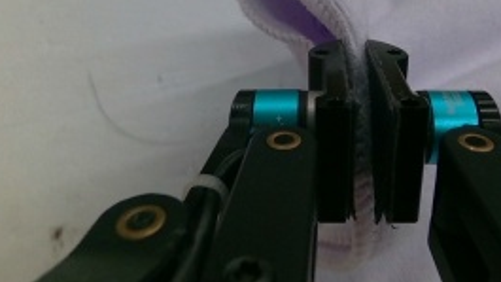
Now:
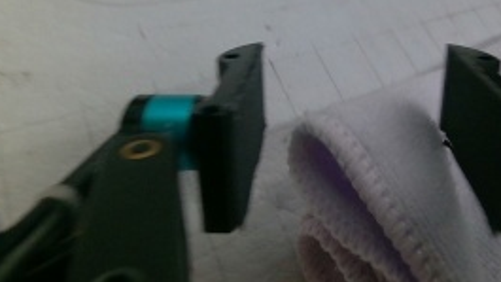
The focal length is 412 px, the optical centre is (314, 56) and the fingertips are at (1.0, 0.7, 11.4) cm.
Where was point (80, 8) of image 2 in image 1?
[142, 151]
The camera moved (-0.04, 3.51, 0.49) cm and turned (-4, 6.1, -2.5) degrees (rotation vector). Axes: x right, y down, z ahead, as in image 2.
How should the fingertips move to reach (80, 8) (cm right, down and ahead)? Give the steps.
Same point in image 1: (142, 151)
Lens distortion: small
Without the rotation = (142, 151) rotated by (4, -6.1, 2.5) degrees = (87, 116)
Parallax in y = 116 - 8 = 108 px
Pixels from centre = 116 - 56 = 60 px
Depth = (focal length * move down - pixels from centre * move ahead) / parallax = (412 * 3.51 - 60 * 0.49) / 108 = (1446.12 - 29.4) / 108 = 1416.72 / 108 = 13.1 cm
Right of the camera = (x - centre x) * depth / focal length = (80 - 314) * 13.1 / 412 = -7.4 cm
Down from the camera = (y - centre y) * depth / focal length = (8 - 56) * 13.1 / 412 = -1.5 cm
From the fingertips = (right, down, depth) - fingertips = (-7.4, -1.5, 13.1) - (1.0, 0.7, 11.4) = (-8.4, -2.2, 1.7) cm
Is that point where the fingertips would close? no
